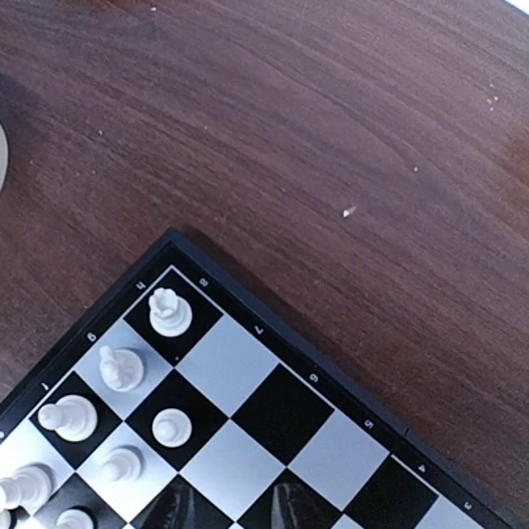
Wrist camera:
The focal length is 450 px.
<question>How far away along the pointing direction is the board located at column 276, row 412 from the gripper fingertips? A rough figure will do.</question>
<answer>3 in</answer>
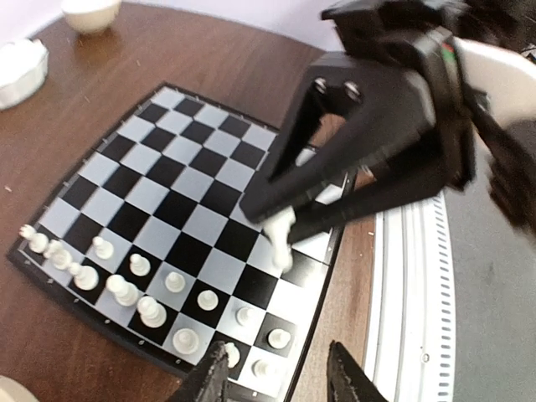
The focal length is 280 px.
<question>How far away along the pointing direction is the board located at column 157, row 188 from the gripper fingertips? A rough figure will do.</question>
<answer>7 in</answer>
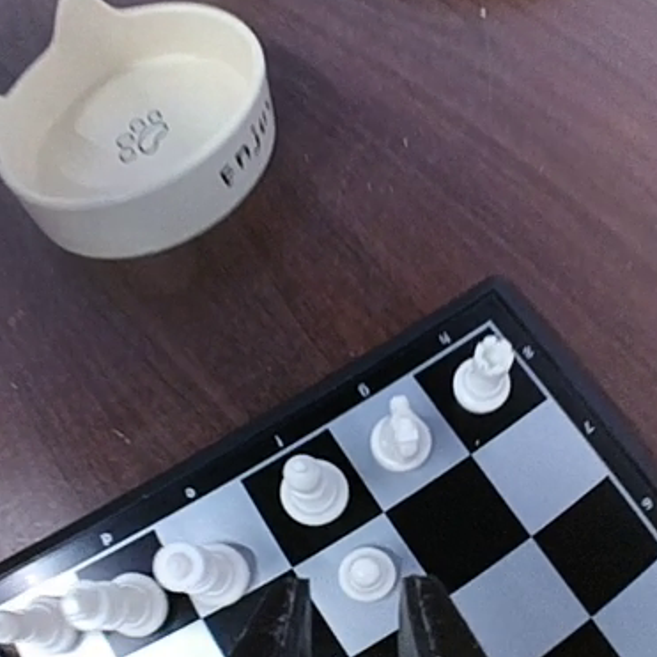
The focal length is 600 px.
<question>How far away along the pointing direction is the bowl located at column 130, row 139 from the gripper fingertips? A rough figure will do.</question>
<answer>8 in</answer>
